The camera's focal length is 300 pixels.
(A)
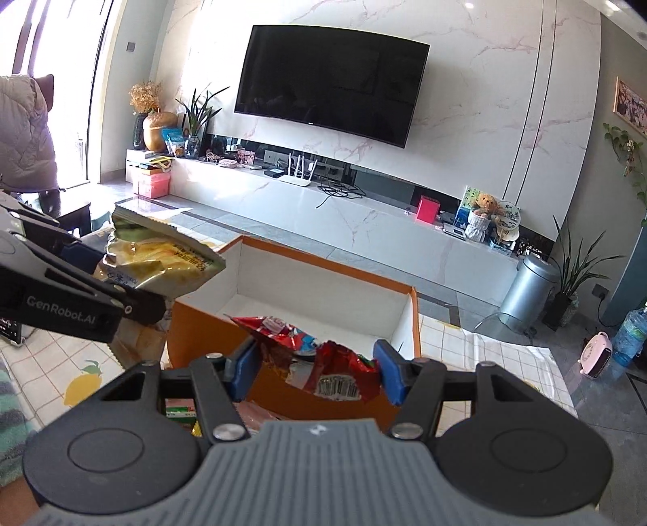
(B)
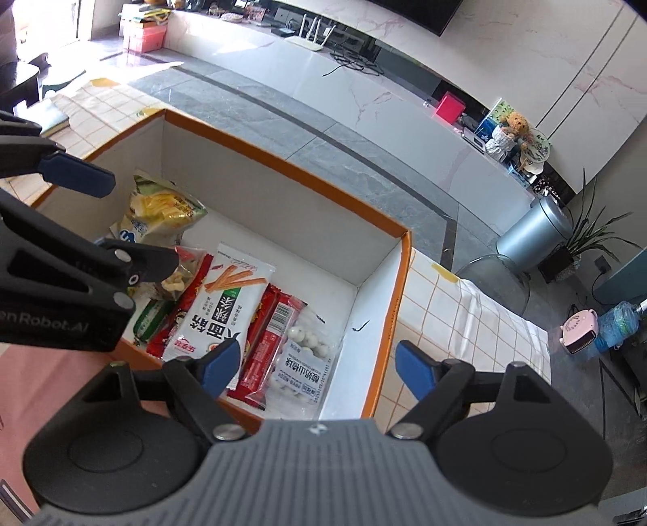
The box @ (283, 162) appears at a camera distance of 0.9 feet.
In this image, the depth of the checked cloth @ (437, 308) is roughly 1.3 feet.
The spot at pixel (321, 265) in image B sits 1.1 feet from the camera.
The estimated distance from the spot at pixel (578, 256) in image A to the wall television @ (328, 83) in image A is 6.4 feet.
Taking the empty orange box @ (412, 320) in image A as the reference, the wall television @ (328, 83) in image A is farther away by 3.9 feet.
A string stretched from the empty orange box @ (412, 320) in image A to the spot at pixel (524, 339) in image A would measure 4.6 feet.
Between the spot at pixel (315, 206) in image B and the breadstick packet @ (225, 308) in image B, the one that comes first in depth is the breadstick packet @ (225, 308) in image B.
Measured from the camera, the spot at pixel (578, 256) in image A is 4.7 feet away.
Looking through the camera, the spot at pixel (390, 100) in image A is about 5.0 feet away.
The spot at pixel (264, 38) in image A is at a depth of 5.1 feet.
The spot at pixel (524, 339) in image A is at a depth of 4.5 feet.
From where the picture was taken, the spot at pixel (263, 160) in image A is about 6.7 feet away.
